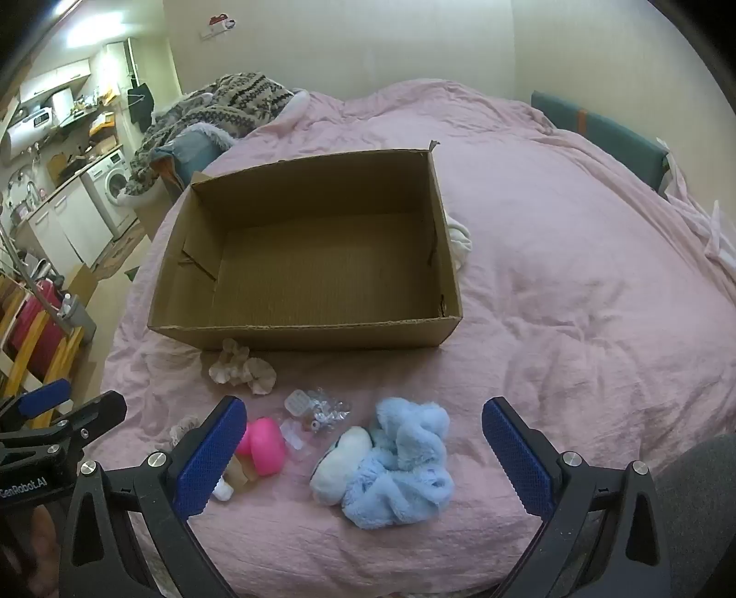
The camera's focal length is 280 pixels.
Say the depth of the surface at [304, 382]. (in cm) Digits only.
26.4
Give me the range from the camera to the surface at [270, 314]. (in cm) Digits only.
31.4
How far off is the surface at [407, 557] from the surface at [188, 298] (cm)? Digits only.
33.0
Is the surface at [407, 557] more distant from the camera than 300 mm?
no
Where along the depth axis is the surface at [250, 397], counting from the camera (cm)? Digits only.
25.6
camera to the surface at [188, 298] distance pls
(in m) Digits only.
0.281
